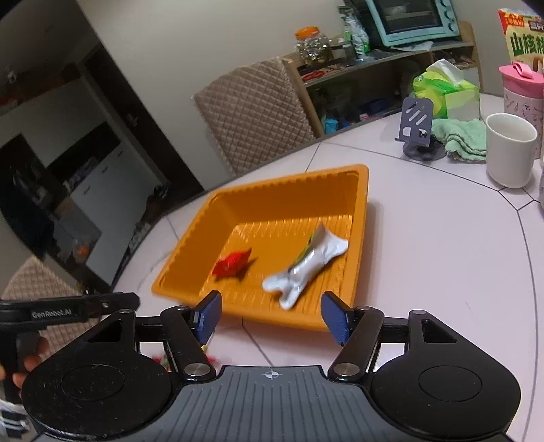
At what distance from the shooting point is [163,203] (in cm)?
281.2

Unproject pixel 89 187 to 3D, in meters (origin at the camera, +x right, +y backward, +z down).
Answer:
(-1.797, -1.997, -0.466)

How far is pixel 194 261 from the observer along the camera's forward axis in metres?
0.386

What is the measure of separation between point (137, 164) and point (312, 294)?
10.487 ft

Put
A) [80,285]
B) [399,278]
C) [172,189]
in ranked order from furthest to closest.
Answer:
[172,189] → [80,285] → [399,278]

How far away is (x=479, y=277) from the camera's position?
204 millimetres

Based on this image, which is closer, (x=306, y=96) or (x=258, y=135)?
(x=306, y=96)

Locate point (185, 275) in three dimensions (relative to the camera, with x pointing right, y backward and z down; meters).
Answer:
(-0.133, -0.369, 0.062)

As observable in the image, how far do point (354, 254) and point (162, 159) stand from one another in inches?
129.44

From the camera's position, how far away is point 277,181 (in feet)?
1.220

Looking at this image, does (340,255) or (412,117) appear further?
(412,117)

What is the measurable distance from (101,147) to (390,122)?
2960 mm

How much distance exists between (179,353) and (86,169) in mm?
2856

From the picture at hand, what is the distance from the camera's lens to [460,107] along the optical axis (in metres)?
0.342

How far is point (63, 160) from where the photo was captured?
1769mm

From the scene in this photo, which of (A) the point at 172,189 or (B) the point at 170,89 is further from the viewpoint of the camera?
(A) the point at 172,189

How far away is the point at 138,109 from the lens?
2502 millimetres

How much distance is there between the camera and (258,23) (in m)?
0.908

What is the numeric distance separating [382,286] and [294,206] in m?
0.182

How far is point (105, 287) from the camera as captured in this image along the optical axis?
1.889 metres

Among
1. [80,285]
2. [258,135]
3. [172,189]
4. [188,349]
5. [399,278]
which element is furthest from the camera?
[172,189]

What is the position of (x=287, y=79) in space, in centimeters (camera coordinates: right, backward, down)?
(6.3, -93.3, -66.2)

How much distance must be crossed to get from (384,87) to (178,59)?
1.095 metres
